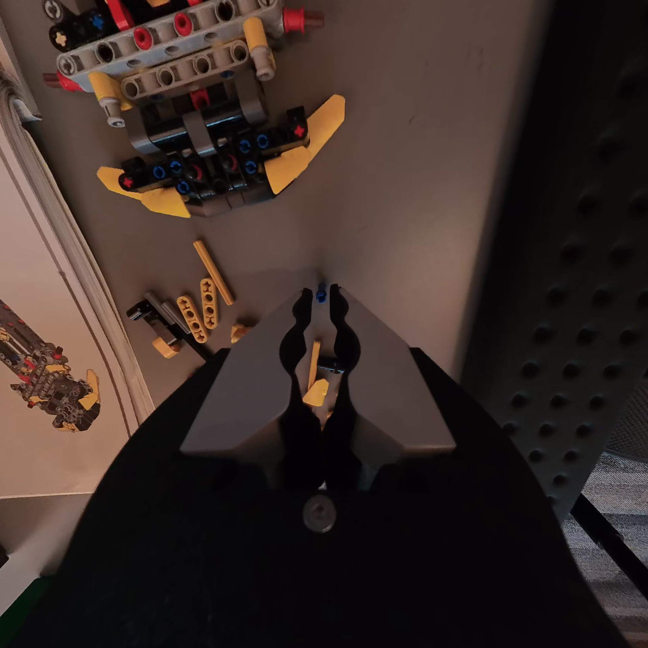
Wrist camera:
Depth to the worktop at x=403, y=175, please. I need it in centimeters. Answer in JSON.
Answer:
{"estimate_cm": 13.9}
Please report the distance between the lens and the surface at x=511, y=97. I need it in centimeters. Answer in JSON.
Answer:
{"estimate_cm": 12.6}
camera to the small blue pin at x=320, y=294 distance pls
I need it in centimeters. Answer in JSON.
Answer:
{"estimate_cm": 15.8}
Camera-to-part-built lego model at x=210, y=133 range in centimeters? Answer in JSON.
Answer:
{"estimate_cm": 11.2}
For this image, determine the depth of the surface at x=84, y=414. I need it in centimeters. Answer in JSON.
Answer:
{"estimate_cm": 19.8}
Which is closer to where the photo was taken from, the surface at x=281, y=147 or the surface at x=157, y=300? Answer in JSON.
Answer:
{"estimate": "surface at x=281, y=147"}
